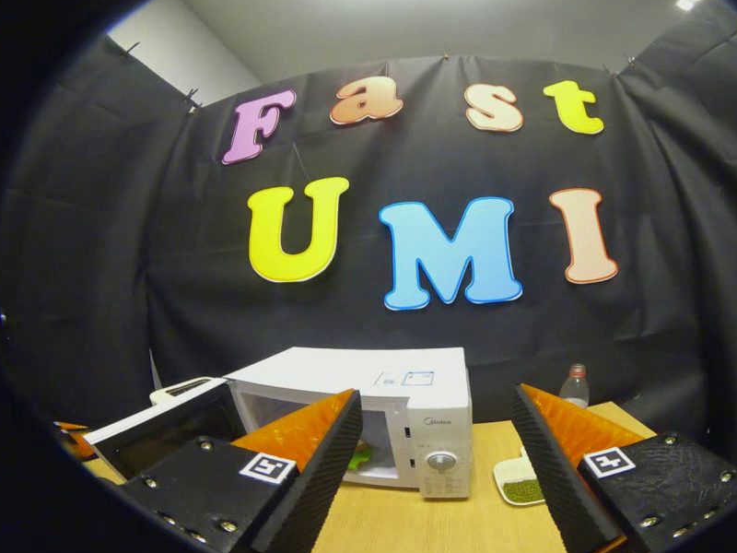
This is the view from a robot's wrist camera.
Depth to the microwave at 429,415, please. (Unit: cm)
33.0 centimeters
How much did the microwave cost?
Can't tell from the photo.
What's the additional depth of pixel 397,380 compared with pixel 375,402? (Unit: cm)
6.1 centimeters
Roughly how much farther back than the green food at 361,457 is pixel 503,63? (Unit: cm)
29.5 centimeters
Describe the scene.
A white microwave with its door open sits on a light wooden table, with a small dish of green bits and a bottle to its right. Behind it, a black curtain carries large colourful letters reading "Fast UMI". Two black and orange gripper fingers with square markers reach in from the bottom.
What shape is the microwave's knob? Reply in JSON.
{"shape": "round"}
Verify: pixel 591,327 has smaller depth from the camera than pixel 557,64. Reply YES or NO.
YES
